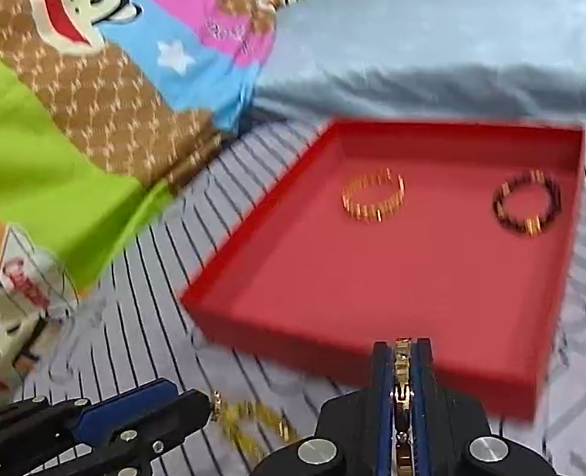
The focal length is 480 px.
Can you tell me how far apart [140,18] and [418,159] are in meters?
0.493

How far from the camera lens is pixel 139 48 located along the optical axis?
629 millimetres

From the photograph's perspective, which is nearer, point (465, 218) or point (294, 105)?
point (465, 218)

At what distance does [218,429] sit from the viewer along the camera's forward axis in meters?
0.297

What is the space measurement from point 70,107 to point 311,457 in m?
0.603

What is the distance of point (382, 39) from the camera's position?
25.30 inches

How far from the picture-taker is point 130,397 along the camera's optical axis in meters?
0.205

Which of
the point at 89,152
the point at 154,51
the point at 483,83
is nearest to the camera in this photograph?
the point at 483,83

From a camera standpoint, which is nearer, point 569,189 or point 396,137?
point 569,189

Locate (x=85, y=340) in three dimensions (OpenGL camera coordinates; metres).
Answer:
(-0.200, -0.093, -0.416)

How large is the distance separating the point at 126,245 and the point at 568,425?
0.486 metres

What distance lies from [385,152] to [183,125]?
0.299 m

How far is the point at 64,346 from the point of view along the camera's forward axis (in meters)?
0.420

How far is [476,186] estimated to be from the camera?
383mm

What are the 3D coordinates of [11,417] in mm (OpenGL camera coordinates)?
(-129, -76, -174)

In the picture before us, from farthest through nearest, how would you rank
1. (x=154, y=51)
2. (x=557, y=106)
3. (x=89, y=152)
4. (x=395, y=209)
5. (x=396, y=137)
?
(x=154, y=51) → (x=89, y=152) → (x=557, y=106) → (x=396, y=137) → (x=395, y=209)

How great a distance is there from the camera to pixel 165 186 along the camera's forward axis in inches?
23.17

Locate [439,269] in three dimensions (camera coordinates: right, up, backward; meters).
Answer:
(0.104, -0.023, -0.330)

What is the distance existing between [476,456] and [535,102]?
51.4 cm

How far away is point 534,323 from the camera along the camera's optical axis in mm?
265

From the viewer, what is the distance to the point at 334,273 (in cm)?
36.5

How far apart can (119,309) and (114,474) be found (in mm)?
320

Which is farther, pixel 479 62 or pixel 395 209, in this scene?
pixel 479 62
